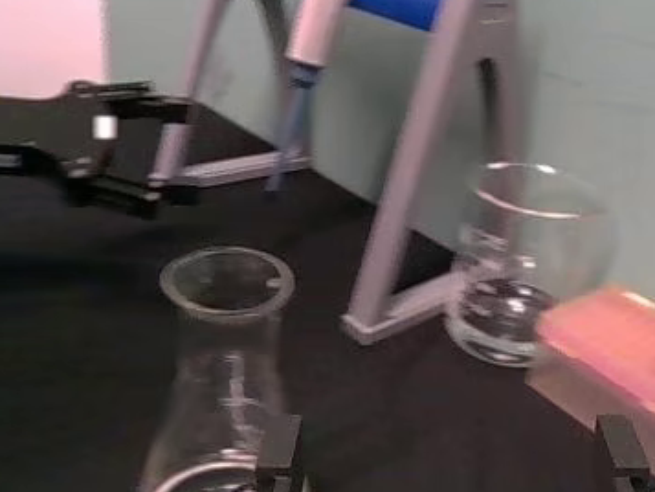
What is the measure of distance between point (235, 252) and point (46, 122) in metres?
0.214

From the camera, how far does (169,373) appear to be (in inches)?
17.68

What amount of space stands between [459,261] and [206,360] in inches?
10.09

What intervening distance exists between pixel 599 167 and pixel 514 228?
10.6cm

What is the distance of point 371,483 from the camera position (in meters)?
0.382

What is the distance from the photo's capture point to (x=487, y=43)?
443 mm

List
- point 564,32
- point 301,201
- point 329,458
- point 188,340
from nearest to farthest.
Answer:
point 188,340 < point 329,458 < point 564,32 < point 301,201

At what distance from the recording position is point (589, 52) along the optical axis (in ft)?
1.569

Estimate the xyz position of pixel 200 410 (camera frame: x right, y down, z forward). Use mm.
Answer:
(-45, 60, 275)

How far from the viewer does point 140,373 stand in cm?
44.7

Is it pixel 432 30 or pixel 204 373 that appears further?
pixel 432 30

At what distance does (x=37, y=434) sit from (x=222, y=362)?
0.599ft

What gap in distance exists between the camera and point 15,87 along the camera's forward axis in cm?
113.1

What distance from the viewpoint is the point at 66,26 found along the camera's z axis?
1.125m

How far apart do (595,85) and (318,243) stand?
0.857 feet

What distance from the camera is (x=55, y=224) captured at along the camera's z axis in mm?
603

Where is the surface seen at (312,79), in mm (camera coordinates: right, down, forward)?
(-10, -118, 513)

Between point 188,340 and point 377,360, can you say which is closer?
point 188,340

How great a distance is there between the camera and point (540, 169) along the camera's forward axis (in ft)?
1.634

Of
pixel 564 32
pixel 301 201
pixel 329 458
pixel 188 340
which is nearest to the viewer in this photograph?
pixel 188 340

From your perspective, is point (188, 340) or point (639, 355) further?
point (639, 355)

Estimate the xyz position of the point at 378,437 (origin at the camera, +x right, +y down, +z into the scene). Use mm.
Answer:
(30, 108, 413)

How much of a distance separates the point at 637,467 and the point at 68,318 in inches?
16.42
